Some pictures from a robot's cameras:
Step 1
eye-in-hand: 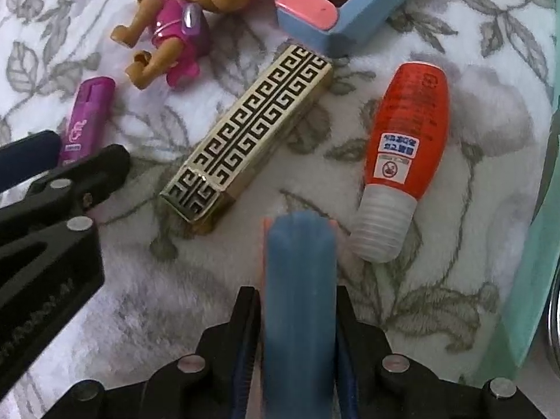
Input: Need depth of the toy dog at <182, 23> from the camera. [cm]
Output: 12.8
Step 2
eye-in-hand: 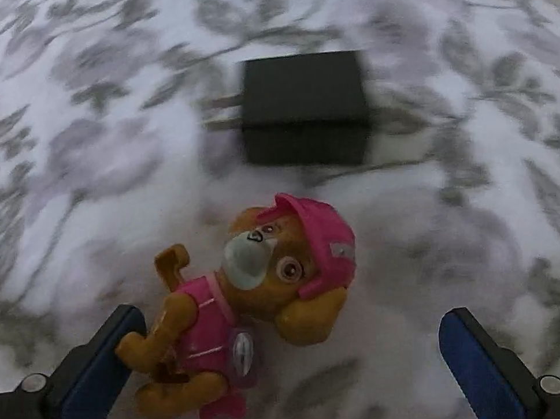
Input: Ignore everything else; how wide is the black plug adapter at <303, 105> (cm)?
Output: 4.8
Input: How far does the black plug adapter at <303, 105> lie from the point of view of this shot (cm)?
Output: 12.4
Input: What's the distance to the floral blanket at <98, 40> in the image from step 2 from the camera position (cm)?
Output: 18.4
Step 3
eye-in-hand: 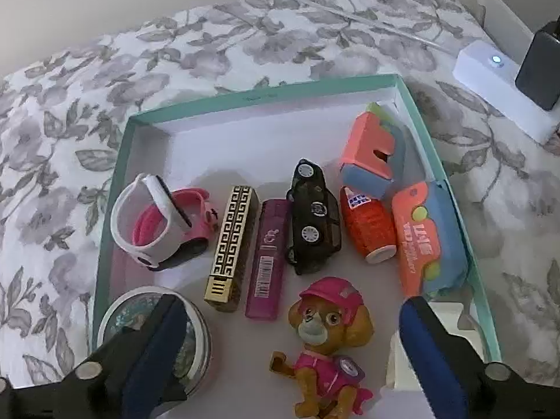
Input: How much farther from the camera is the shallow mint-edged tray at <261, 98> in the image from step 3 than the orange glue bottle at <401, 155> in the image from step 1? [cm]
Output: 16.5
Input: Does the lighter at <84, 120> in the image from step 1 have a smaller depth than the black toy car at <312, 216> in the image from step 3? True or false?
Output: True
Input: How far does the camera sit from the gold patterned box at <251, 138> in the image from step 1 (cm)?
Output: 12.4
